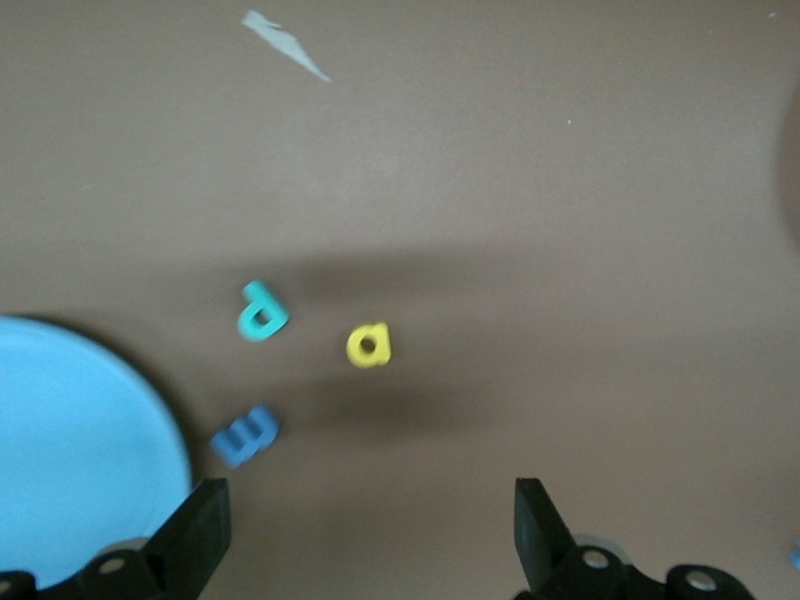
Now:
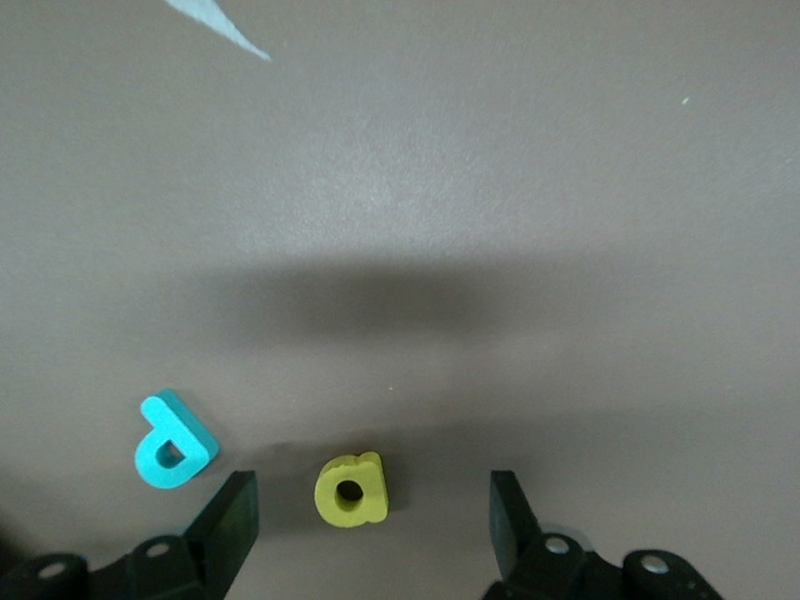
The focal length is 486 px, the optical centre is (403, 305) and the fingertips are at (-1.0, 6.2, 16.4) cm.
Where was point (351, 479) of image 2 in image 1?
[370, 336]
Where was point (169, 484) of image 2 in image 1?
[257, 339]
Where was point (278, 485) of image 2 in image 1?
[324, 343]
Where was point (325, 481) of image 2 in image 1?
[354, 337]
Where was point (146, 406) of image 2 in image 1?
[245, 290]
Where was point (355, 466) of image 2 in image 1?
[372, 330]
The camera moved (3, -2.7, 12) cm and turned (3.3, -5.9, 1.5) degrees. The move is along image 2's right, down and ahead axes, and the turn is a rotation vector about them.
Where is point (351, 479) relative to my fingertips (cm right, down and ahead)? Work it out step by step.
In image 1: (370, 336)
Lens distortion: small
Corrected for the turn = (370, 336) rotated by (-3.3, 5.9, -1.5) degrees = (421, 364)
Parallax in y = 364 − 479 = -115 px
Pixels from centre = 364 − 305 = 59 px
Depth = (focal length × move down − pixels from centre × move ahead) / parallax = (486 × (-2.7) − 59 × 12) / (-115) = (-1312.2 − 708) / (-115) = -2020.2 / (-115) = 17.6 cm
Right of the camera = (x − centre x) × depth / focal length = (351 − 403) × 17.6 / 486 = -1.9 cm
Down from the camera = (y − centre y) × depth / focal length = (479 − 305) × 17.6 / 486 = 6.3 cm
From the fingertips = (right, down, depth) − fingertips = (-1.9, 6.3, 17.6) − (-1.0, 6.2, 16.4) = (-0.9, 0.1, 1.2) cm
Would the fingertips close on that exact spot? maybe
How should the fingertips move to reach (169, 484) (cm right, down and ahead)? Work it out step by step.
In image 1: (257, 339)
Lens distortion: small
Corrected for the turn = (257, 339) rotated by (-3.3, 5.9, -1.5) degrees = (311, 369)
Parallax in x = 311 − 169 = 142 px
Pixels from centre = 311 − 403 = -92 px
Depth = (focal length × move right − pixels from centre × move ahead) / parallax = (486 × 3 − (-92) × 12) / 142 = (1458 − (-1104)) / 142 = 2562 / 142 = 18.0 cm
Right of the camera ≈ -8.8 cm
Down from the camera ≈ 6.7 cm
From the fingertips = (right, down, depth) − fingertips = (-8.8, 6.7, 18.0) − (-1.0, 6.2, 16.4) = (-7.8, 0.5, 1.6) cm
Would the fingertips close on that exact spot? no
